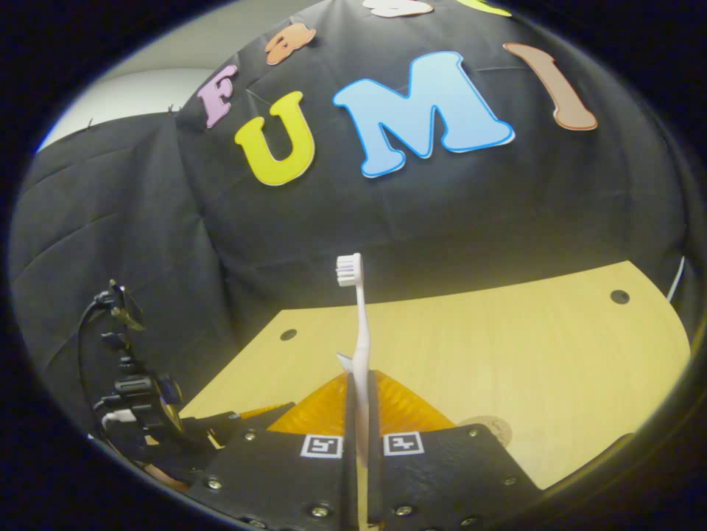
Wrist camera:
(1) Is the point at (314, 344) nearer than 1.2 metres to the camera or not? Format: JSON
Solution: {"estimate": true}
(2) Is the point at (238, 136) nearer than 1 metre to the camera or not? Format: JSON
Solution: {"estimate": true}
(3) Is the round coaster at (502, 431) nearer than 0.1 metres to the camera or not? Format: JSON
Solution: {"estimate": false}
